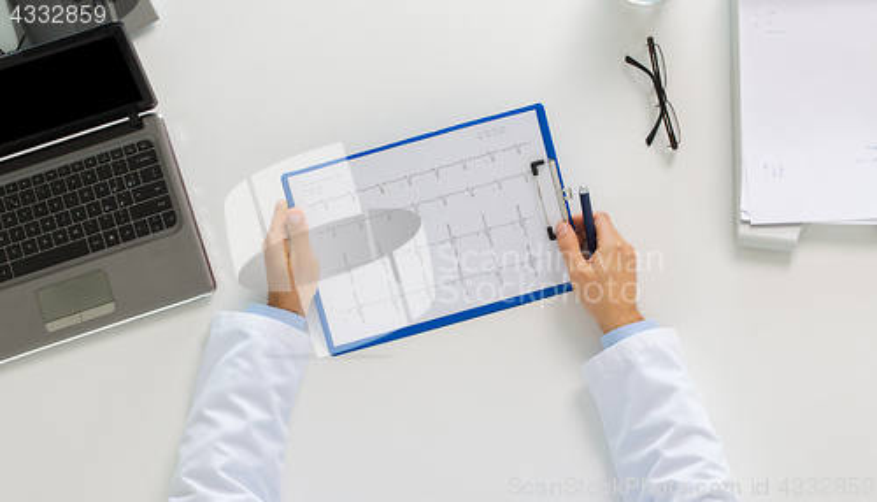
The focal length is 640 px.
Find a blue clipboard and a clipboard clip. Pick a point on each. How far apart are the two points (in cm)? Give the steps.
Blue clipboard: at (470, 311), depth ≈ 74.8 cm
Clipboard clip: at (558, 193), depth ≈ 74.5 cm
Offset across the image ≈ 17.0 cm
Depth offset = 74.8 - 74.5 = 0.3 cm
Distance = √(offset across the image² + depth offset²) = √(17.0² + 0.3²) = 17.0 cm
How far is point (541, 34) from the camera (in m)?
0.77
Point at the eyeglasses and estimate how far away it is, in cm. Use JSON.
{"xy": [662, 95], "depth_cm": 74.8}
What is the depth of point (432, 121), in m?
0.76
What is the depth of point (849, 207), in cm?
73.2
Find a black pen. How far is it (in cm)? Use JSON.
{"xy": [588, 220], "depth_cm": 72.6}
